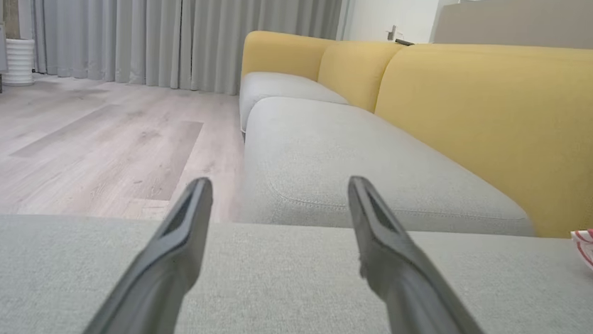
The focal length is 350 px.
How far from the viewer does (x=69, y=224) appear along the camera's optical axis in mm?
383

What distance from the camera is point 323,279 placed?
330 mm

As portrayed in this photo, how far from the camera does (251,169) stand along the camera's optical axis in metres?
0.867

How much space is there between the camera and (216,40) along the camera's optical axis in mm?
3403

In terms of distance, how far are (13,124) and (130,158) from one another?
79.7 cm

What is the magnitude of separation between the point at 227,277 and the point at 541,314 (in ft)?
0.946

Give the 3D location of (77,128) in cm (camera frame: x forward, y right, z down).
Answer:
(181.8, -120.2, -21.2)

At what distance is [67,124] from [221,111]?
1.132 metres

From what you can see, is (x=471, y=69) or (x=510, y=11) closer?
(x=471, y=69)

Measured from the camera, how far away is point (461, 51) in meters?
1.170

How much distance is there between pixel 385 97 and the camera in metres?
1.599

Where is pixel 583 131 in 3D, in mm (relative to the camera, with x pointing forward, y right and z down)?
(695, 565, -70)

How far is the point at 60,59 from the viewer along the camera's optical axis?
318.9 cm

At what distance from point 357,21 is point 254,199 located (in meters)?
2.691

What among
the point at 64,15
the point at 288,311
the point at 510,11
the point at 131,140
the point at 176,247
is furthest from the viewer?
the point at 64,15

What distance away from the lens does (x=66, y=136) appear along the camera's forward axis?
1.662 meters

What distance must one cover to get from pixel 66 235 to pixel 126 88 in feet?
10.356

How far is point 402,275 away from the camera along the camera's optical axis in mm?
73

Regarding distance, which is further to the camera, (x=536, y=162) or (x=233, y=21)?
(x=233, y=21)

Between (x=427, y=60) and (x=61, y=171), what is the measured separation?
4.813 feet

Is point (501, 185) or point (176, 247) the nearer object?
point (176, 247)

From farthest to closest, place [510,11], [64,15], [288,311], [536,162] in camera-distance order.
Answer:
1. [64,15]
2. [510,11]
3. [536,162]
4. [288,311]

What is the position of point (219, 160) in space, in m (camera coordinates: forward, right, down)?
(1.681, -0.380, -0.031)
